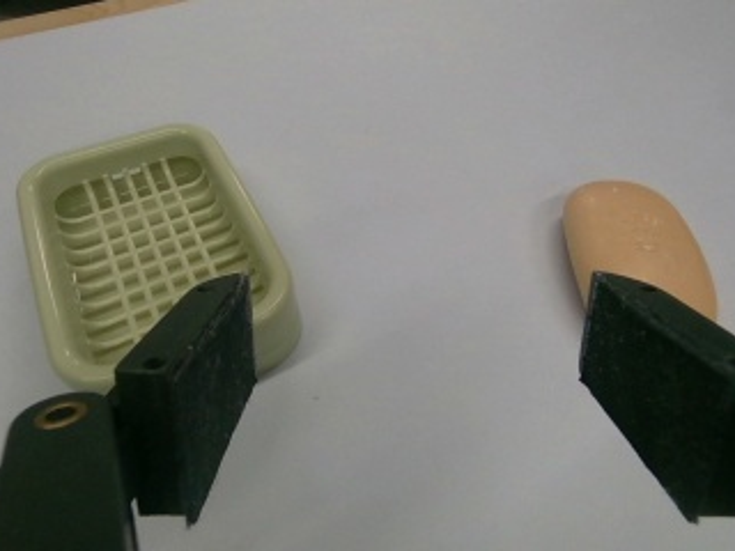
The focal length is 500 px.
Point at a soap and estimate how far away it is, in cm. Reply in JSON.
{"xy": [641, 242], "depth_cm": 21.2}
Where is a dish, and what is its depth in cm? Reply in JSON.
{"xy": [155, 246], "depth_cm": 21.1}
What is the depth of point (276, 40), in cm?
34.5
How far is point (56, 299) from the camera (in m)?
0.176
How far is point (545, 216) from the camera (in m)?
0.253
